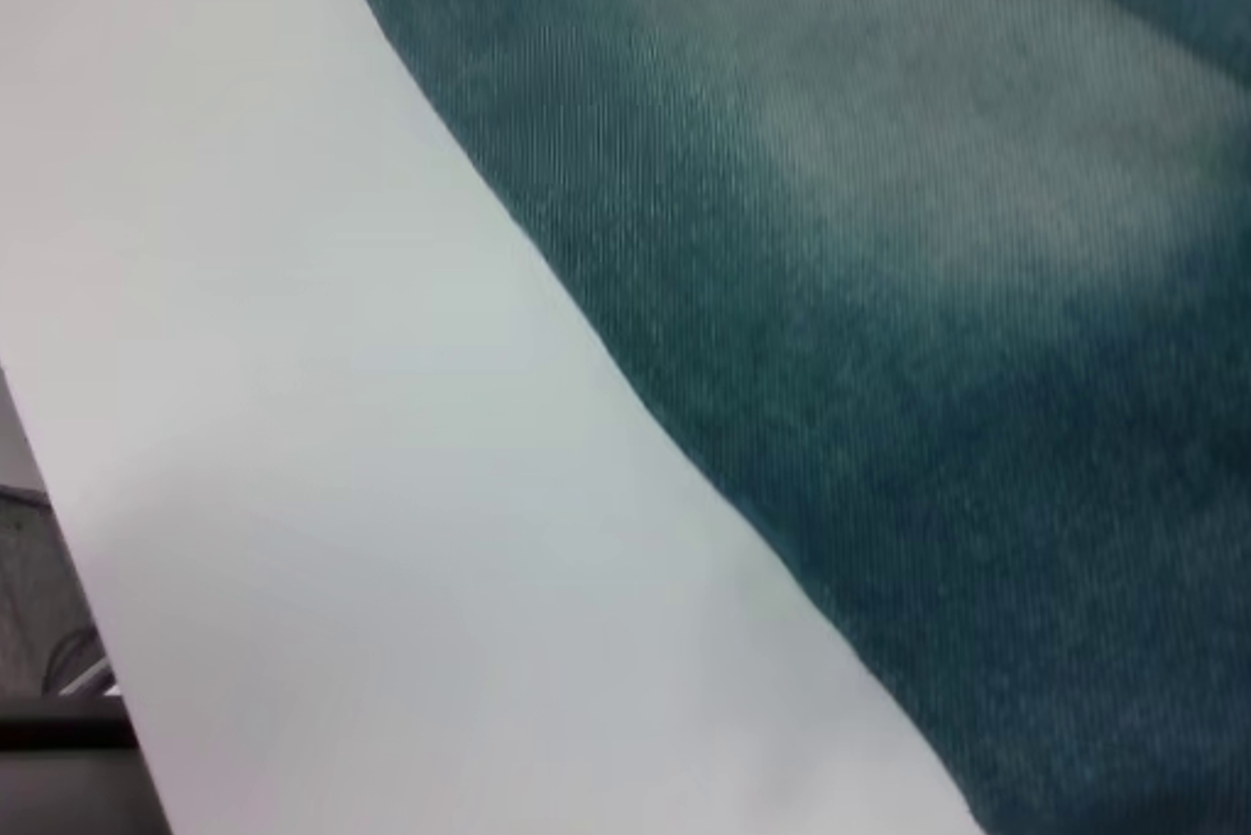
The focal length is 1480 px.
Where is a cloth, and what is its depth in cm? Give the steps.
Location: (1044, 324)
Edges: (665, 428), (1160, 32)
Apparent size = √((1160 − 665)² + (428 − 32)²) = 634 px
True size ≈ 10.0 cm
Depth = focal length × true size ÷ apparent size = 1480 × 10.0 ÷ 634 = 23.3 cm
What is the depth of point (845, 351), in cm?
23.6
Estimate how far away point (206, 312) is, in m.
0.30
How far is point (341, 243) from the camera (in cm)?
29.2
